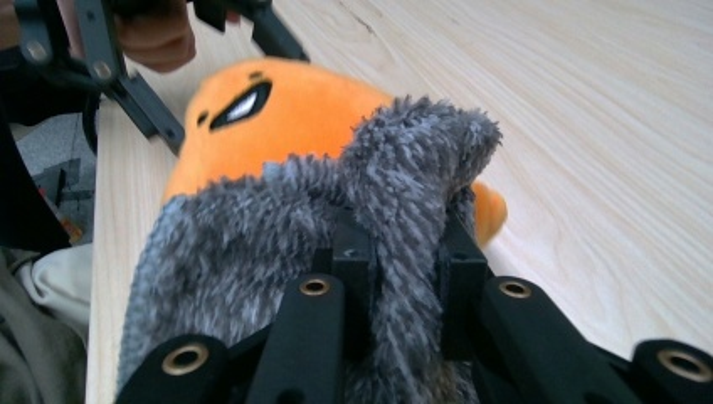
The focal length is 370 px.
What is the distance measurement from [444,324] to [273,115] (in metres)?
0.10

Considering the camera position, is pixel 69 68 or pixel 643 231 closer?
pixel 69 68

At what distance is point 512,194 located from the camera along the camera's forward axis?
222 mm

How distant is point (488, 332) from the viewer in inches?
2.55

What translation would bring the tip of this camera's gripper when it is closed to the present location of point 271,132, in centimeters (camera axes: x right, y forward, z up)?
(-3.9, 1.8, 3.1)

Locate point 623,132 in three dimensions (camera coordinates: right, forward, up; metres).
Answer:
(0.183, 0.249, 0.048)

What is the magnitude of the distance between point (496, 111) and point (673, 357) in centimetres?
24.5

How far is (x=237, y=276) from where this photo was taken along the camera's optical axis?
9.1 centimetres

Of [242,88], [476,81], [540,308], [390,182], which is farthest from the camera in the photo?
[476,81]

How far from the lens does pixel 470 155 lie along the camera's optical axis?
3.60 inches

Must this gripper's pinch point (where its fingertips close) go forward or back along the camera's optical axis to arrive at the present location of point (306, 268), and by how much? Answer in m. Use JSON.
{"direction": "back", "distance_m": 0.019}

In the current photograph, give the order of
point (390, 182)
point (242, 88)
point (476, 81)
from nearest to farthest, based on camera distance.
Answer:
point (390, 182), point (242, 88), point (476, 81)

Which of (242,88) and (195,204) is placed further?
(242,88)

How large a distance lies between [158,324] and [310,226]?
0.04 m

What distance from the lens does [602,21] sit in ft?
1.15

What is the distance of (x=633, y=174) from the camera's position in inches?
8.86

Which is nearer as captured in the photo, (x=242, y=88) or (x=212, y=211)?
(x=212, y=211)

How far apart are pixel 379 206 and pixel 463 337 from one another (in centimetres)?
3.3

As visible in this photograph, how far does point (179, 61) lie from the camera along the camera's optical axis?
23.6 centimetres

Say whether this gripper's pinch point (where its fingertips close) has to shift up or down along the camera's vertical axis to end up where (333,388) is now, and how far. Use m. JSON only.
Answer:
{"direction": "down", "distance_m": 0.017}

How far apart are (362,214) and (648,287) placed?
17.5 cm

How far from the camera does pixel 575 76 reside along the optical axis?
0.29 meters

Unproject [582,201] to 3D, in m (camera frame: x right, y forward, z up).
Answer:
(0.134, 0.215, 0.000)

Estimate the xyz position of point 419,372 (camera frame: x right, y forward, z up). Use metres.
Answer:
(0.012, 0.071, -0.033)

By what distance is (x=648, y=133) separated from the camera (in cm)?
24.7

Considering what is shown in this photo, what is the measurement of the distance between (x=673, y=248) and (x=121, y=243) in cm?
31.3

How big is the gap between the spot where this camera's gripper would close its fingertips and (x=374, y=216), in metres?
0.03
